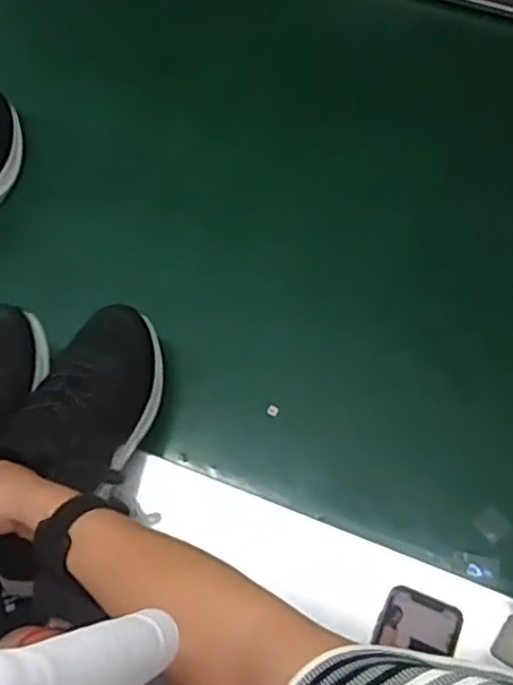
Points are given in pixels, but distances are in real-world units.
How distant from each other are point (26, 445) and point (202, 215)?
13.22 inches

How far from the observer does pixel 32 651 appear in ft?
0.781

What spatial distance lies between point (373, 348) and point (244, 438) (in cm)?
18.5

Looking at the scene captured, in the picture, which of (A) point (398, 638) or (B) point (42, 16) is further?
(B) point (42, 16)

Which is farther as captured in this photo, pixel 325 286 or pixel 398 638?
pixel 325 286

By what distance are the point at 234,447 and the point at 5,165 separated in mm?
488

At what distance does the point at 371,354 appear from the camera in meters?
0.768

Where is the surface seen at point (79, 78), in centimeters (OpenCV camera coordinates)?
(-23.8, -35.9, 96.9)

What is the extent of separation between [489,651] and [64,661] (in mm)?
541

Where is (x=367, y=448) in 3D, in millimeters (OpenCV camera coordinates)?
(127, 120, 761)

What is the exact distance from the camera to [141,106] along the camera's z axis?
896mm

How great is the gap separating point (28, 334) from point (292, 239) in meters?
0.310

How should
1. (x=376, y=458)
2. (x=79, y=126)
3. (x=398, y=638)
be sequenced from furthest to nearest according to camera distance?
(x=79, y=126) → (x=376, y=458) → (x=398, y=638)

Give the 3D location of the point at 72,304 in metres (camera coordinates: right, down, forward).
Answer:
(-0.220, -0.044, 0.855)

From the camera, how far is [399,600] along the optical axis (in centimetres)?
67.4

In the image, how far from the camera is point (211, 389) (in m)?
0.815

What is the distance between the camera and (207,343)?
2.683ft

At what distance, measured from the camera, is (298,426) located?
2.600ft

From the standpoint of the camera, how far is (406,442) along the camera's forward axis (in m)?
0.746

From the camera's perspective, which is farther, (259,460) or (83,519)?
(259,460)

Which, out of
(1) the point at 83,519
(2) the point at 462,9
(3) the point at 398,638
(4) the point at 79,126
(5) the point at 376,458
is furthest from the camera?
(2) the point at 462,9

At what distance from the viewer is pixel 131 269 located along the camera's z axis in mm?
843

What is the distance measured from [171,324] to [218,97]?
29.7cm
